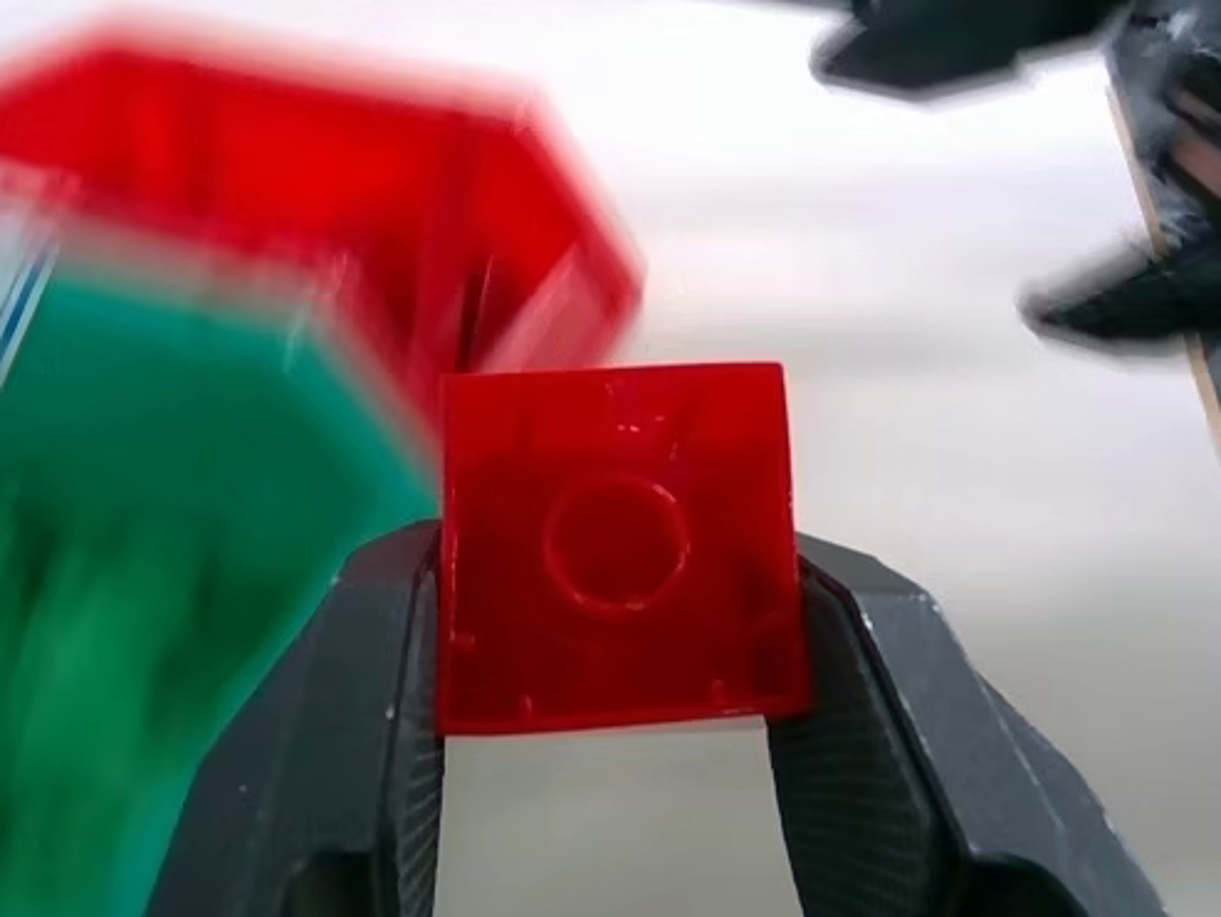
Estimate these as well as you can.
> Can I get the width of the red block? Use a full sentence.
The red block is approximately 3.3cm in width.
